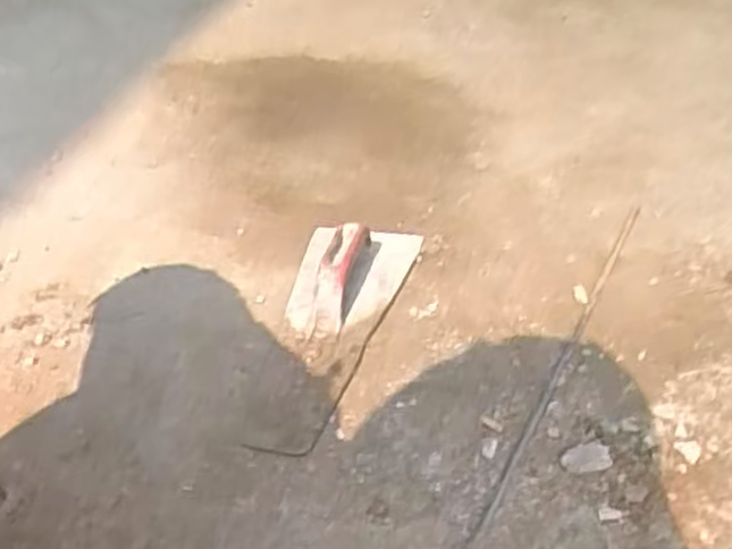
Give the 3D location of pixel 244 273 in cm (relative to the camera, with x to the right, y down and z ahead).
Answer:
(-11.7, -0.1, 79.6)

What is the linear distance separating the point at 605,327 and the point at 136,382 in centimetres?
39.2

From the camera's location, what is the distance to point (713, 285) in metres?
0.75

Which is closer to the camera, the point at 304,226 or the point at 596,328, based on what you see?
the point at 596,328

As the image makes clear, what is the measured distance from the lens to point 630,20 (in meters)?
1.29

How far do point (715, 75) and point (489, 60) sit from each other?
29.1 cm

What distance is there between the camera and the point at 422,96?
1.08 m

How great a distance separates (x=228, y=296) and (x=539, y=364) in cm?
29.0

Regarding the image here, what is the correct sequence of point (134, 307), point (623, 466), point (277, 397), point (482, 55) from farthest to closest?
point (482, 55), point (134, 307), point (277, 397), point (623, 466)

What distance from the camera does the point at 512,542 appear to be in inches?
21.30

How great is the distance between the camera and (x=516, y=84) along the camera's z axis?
107.7cm

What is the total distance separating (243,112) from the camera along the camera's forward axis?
108.9cm

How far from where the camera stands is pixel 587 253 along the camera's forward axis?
788 millimetres

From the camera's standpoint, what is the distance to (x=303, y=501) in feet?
1.89

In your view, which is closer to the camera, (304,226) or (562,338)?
(562,338)

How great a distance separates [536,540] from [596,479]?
0.217 feet

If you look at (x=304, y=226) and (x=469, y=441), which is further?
(x=304, y=226)

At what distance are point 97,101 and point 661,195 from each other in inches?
30.15

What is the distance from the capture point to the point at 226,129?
1.05 meters

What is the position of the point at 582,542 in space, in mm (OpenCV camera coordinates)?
(139, 173, 538)

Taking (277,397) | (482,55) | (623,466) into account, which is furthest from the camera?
(482,55)

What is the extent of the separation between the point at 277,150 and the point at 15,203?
0.993 ft

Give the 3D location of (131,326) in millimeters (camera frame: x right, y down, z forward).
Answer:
(-209, 46, 735)
